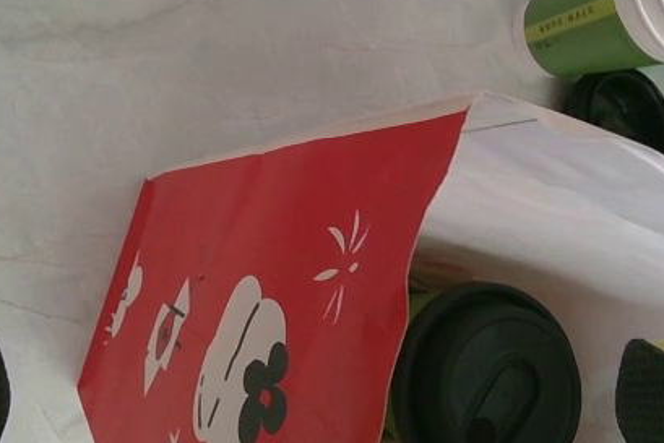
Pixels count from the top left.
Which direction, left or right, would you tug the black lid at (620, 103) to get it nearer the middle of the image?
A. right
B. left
B. left
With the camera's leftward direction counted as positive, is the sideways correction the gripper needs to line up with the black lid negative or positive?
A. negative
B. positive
A. negative
